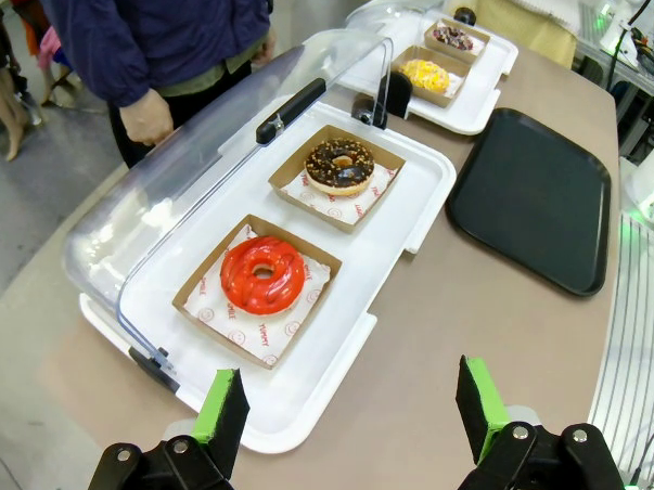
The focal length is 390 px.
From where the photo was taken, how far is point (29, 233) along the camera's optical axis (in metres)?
1.483

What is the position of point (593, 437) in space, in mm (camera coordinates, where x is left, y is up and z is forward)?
(-72, -51, 79)

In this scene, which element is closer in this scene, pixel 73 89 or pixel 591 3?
pixel 591 3

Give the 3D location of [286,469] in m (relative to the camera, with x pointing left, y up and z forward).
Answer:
(0.040, -0.219, 0.337)

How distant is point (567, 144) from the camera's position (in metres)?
0.641

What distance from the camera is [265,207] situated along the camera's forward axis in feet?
1.664

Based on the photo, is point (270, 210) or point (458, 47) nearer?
point (270, 210)

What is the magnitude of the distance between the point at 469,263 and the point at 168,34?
55.8 centimetres

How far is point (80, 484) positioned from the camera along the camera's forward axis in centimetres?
93.6

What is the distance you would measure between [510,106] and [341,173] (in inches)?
17.08

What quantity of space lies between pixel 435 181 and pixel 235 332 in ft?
1.132

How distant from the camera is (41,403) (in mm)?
1061

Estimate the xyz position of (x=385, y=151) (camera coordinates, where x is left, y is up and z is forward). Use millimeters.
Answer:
(-83, 134, 541)

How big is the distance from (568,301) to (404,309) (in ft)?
0.795

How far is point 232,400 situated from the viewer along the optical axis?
0.392 ft

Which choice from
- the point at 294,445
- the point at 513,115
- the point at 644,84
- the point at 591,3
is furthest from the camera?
the point at 591,3

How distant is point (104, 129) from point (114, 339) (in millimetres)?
1936

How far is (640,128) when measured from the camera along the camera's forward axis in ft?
5.248

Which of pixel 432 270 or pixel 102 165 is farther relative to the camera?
pixel 102 165

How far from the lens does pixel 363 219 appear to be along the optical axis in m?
0.505

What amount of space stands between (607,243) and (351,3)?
118.1 centimetres

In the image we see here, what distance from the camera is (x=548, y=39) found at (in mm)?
1248

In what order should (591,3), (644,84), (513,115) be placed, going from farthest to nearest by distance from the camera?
1. (591,3)
2. (644,84)
3. (513,115)
